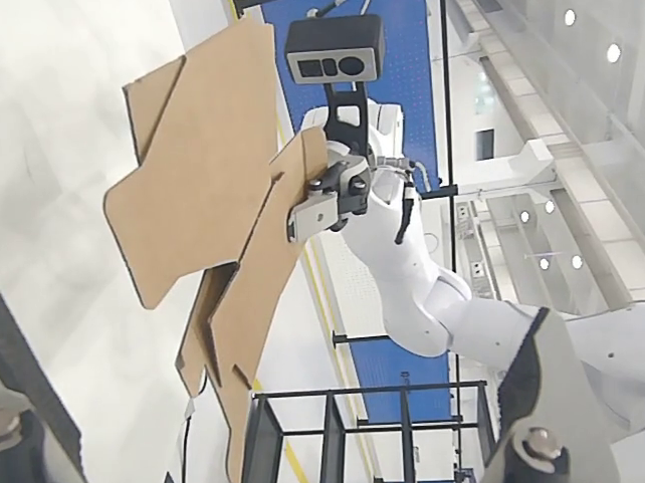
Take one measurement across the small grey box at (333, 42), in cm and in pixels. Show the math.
Actual size ≈ 4.1 cm
Opposite edges: (332, 17), (336, 81)
Apparent size = sqrt((336 - 332)^2 + (81 - 17)^2) = 64 px
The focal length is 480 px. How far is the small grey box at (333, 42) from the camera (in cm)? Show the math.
Depth = focal length * actual size / apparent size = 480 * 4.1 / 64 = 30.7 cm
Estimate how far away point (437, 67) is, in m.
2.946
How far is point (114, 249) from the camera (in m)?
0.403
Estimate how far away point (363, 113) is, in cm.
39.7
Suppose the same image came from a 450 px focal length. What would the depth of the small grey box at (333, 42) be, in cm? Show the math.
Depth = focal length * actual size / apparent size = 450 * 4.1 / 64 = 28.8 cm
